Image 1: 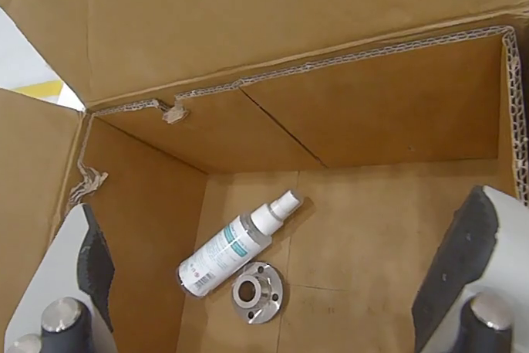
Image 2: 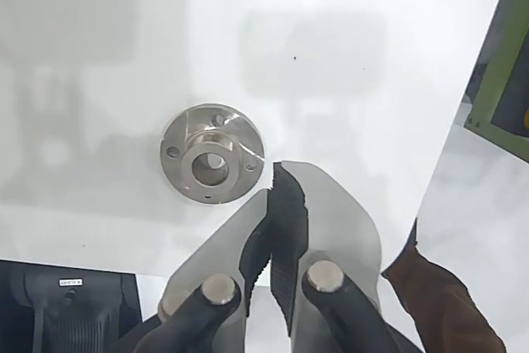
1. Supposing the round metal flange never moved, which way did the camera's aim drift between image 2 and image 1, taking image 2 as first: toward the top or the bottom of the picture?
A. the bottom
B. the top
B
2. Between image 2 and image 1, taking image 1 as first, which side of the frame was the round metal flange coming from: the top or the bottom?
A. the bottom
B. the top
A
